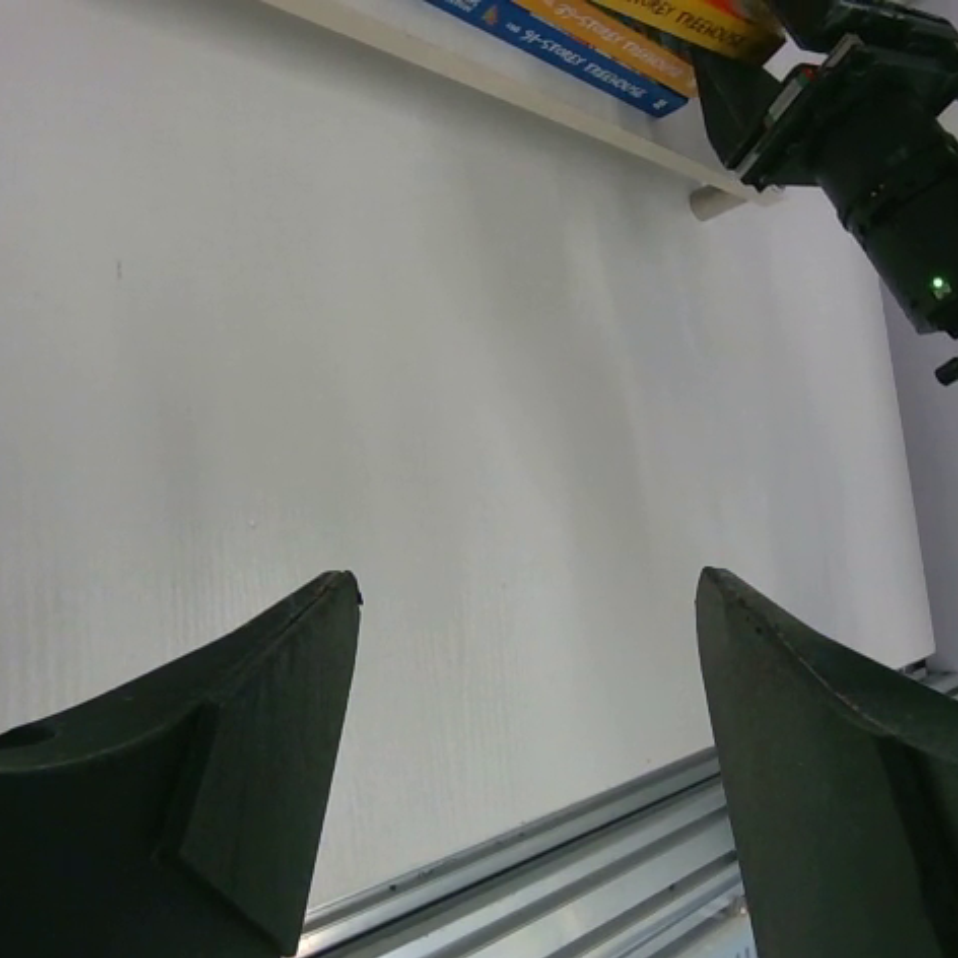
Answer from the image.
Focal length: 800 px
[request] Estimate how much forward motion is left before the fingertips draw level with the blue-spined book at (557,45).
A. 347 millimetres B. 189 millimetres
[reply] A
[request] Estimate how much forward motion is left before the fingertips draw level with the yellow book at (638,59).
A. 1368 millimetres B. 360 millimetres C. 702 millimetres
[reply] B
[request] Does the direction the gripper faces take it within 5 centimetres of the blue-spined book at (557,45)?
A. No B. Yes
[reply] B
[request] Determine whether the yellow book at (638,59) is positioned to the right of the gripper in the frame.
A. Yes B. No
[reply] A
